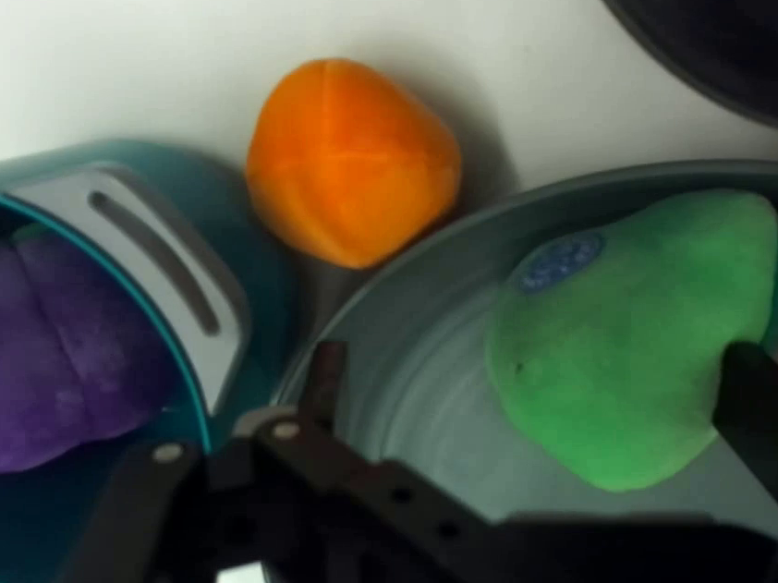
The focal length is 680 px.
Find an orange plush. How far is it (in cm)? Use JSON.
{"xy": [347, 163], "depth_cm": 16.2}
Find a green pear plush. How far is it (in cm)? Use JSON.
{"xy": [635, 330], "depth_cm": 14.6}
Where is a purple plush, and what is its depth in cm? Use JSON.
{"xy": [16, 357], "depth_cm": 17.4}
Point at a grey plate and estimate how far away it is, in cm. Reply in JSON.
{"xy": [421, 386], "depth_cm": 22.0}
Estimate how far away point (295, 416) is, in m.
0.122
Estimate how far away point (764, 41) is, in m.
0.096
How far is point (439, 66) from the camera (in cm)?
19.2
